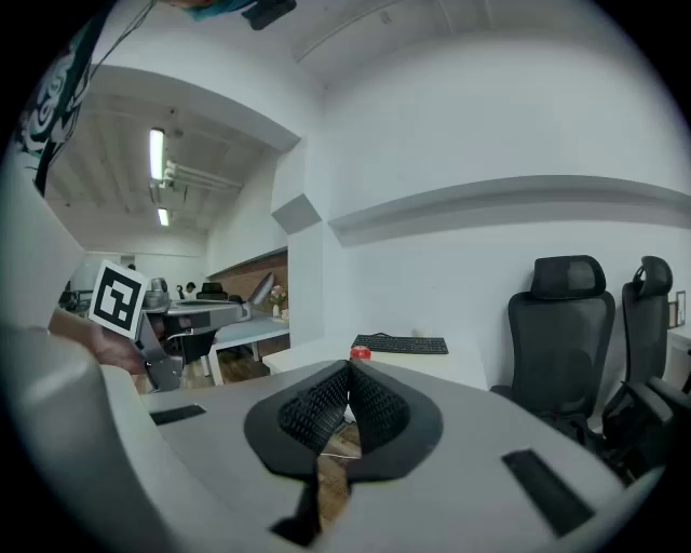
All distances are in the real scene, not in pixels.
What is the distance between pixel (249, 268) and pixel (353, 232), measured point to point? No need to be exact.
2.1 m.
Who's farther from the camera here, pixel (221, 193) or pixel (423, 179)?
Pixel (221, 193).
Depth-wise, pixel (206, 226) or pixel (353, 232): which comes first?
Pixel (353, 232).
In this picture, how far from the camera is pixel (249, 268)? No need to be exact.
2.4 m.
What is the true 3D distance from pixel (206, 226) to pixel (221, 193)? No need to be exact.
2.5 m.
